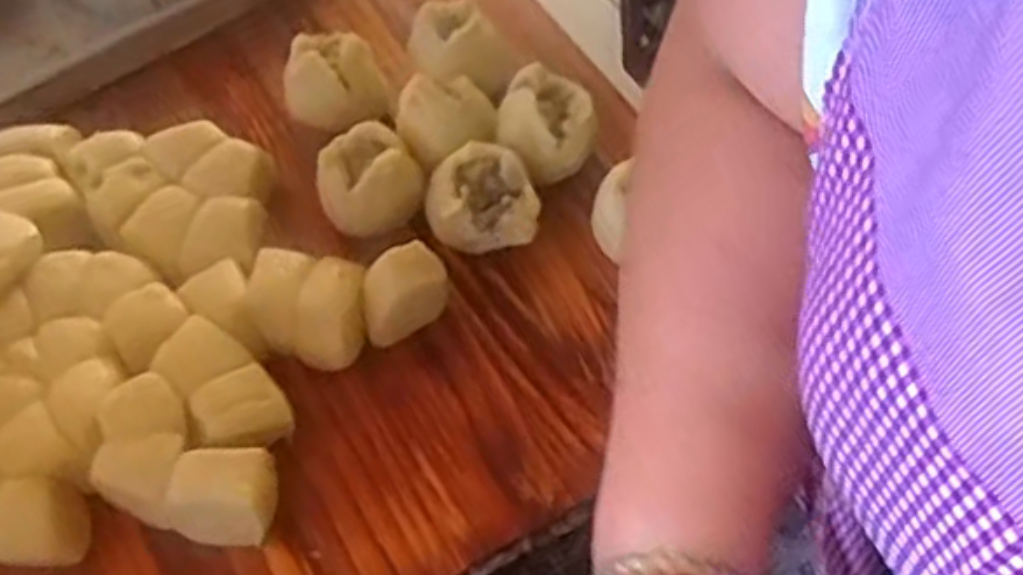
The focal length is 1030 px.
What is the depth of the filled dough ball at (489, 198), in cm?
72.4
